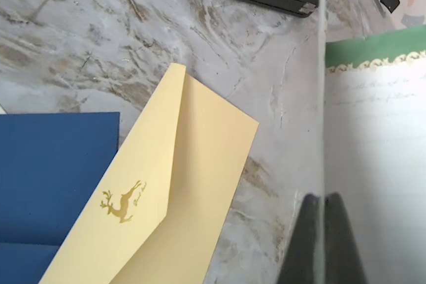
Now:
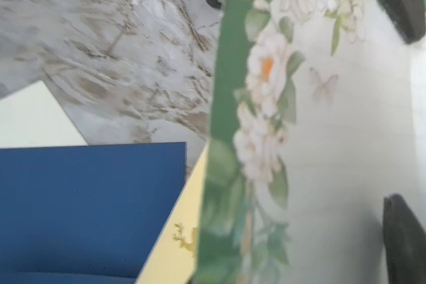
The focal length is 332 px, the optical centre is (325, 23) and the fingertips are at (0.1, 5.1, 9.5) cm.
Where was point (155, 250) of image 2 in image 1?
[81, 218]
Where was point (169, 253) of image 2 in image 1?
[95, 220]
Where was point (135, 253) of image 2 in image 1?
[60, 221]
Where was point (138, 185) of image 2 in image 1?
[64, 154]
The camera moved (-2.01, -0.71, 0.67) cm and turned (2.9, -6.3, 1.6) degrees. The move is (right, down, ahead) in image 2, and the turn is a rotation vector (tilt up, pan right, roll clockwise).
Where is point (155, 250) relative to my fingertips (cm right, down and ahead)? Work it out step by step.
Same point in image 1: (81, 218)
Lens distortion: small
Without the rotation = (81, 218) rotated by (-2.9, 6.3, -1.6) degrees = (132, 233)
Parallax in x = 132 − 155 = -23 px
Pixels from centre = 132 − 325 = -193 px
Depth = (focal length × move right − pixels from centre × move ahead) / parallax = (332 × (-2.01) − (-193) × 0.67) / (-23) = (-667.32 − (-129.31)) / (-23) = -538.01 / (-23) = 23.4 cm
Right of the camera ≈ -12.0 cm
Down from the camera ≈ 15.0 cm
Offset = (right, down, depth) − fingertips = (-12.0, 15.0, 23.4) − (0.1, 5.1, 9.5) = (-12.1, 9.9, 13.9) cm
Between the fingers? no
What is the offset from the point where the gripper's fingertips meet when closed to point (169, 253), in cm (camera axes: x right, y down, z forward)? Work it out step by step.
Same point in image 1: (95, 220)
Lens distortion: small
Without the rotation = (95, 220) rotated by (-2.9, 6.3, -1.6) degrees = (145, 235)
Parallax in x = 145 − 169 = -24 px
Pixels from centre = 145 − 325 = -180 px
Depth = (focal length × move right − pixels from centre × move ahead) / parallax = (332 × (-2.01) − (-180) × 0.67) / (-24) = (-667.32 − (-120.6)) / (-24) = -546.72 / (-24) = 22.8 cm
Right of the camera ≈ -10.7 cm
Down from the camera ≈ 14.8 cm
Offset = (right, down, depth) − fingertips = (-10.7, 14.8, 22.8) − (0.1, 5.1, 9.5) = (-10.8, 9.7, 13.3) cm
Between the fingers? no
